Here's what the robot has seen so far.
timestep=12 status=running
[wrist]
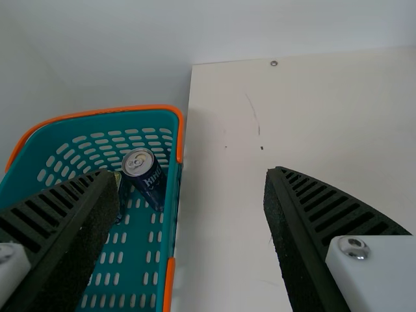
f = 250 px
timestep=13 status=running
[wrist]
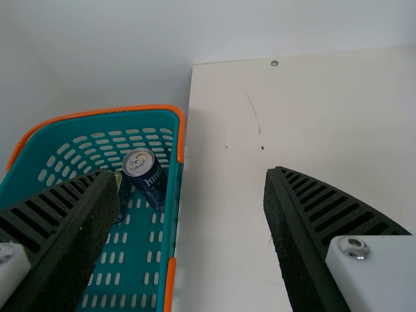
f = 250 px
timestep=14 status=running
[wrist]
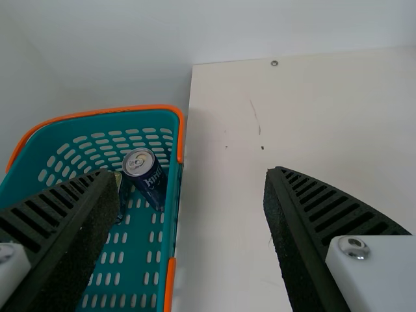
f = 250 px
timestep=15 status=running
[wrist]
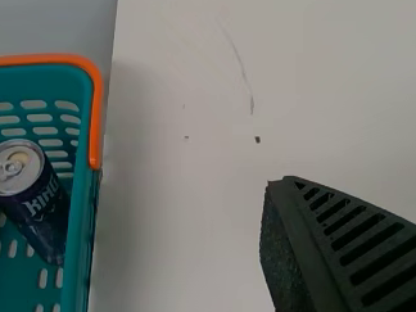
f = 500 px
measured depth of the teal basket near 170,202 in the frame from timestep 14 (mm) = 309
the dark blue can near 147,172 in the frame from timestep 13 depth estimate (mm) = 400
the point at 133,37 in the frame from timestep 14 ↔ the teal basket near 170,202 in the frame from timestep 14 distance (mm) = 358
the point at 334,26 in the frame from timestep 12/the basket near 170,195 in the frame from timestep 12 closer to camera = basket near 170,195 in the frame from timestep 12
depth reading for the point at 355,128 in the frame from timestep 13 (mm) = 403
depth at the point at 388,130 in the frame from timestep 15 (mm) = 415
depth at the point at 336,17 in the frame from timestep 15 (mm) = 483
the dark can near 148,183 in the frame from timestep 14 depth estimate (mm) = 413
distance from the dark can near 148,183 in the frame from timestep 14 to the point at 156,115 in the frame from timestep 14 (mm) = 115
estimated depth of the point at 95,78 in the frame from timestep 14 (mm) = 586
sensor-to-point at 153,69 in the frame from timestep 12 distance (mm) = 560
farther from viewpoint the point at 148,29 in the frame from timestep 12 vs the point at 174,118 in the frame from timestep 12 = point at 148,29 in the frame from timestep 12
